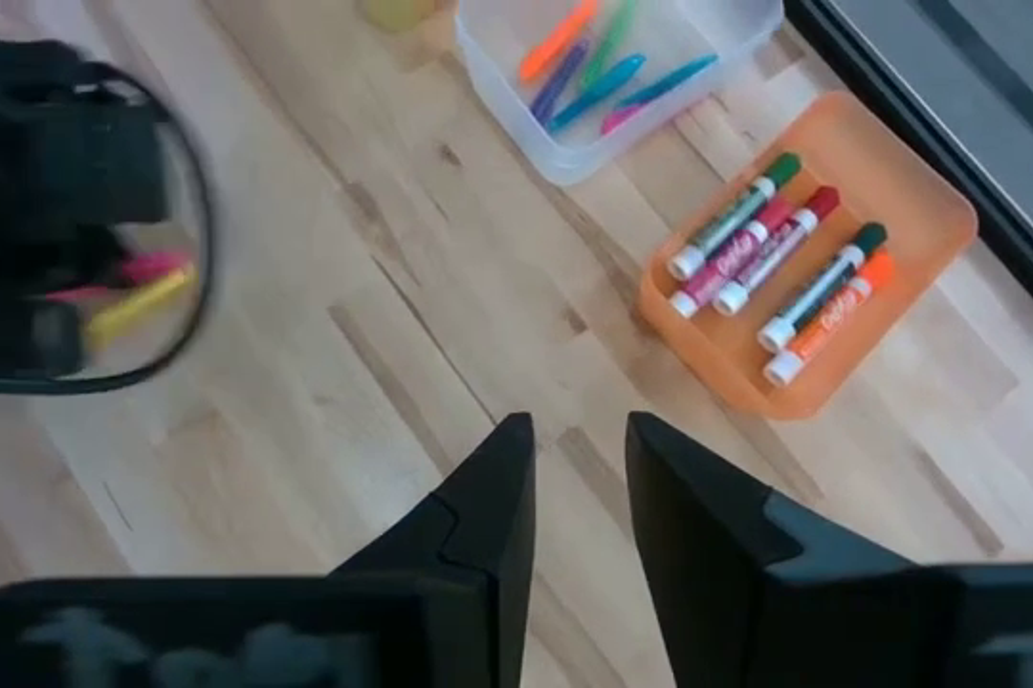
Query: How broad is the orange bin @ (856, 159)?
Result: around 19.4 centimetres
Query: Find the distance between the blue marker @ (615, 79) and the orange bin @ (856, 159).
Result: around 17.3 centimetres
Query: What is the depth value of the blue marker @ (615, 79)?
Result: around 44.4 centimetres
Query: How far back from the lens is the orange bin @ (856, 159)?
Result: around 41.7 centimetres
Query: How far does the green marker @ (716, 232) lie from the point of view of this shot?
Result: around 41.3 centimetres
